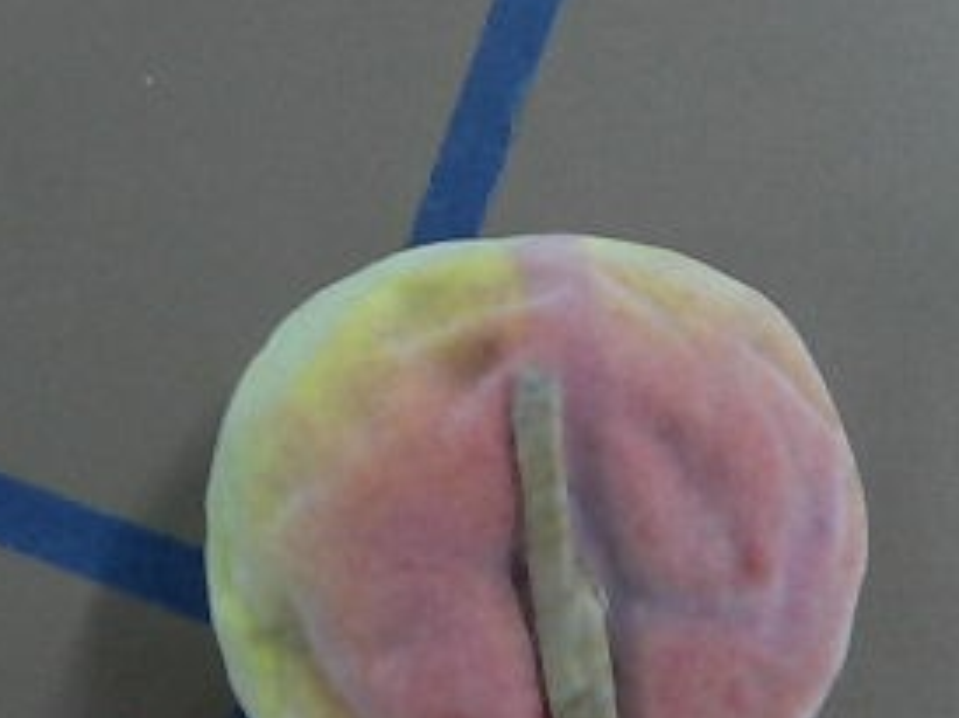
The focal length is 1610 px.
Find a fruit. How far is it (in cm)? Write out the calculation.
Position in the image: (365, 548)
Endpoints: (212, 576), (857, 493)
Apparent size = sqrt((857 - 212)^2 + (576 - 493)^2) = 650 px
True size ≈ 7.6 cm
Depth = focal length * true size / apparent size = 1610 * 7.6 / 650 = 18.8 cm
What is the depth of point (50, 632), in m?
0.24
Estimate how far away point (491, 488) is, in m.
0.18
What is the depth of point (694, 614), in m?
0.18
